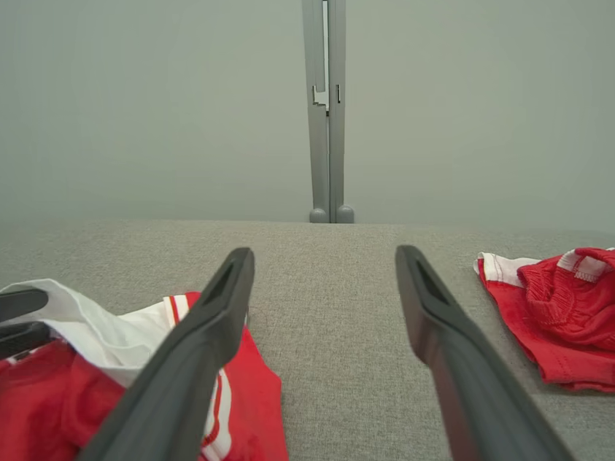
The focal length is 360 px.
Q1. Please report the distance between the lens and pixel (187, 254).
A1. 39 centimeters

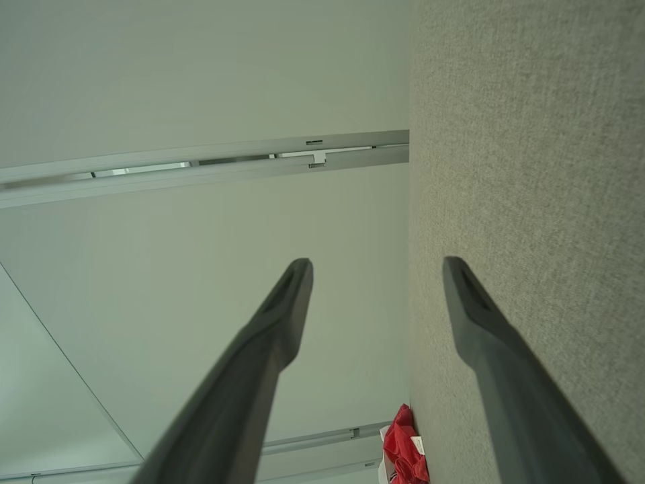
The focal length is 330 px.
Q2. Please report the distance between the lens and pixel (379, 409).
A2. 105 centimeters

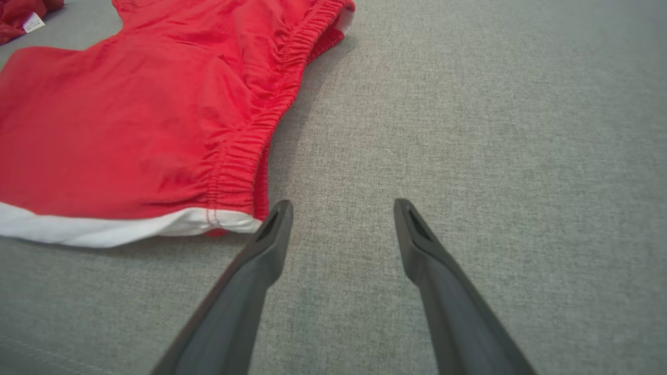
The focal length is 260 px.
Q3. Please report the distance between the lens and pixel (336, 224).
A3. 13 centimeters

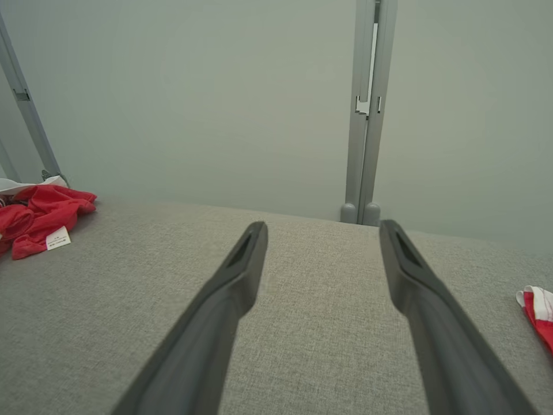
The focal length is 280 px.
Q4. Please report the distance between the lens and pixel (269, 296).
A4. 27 centimeters

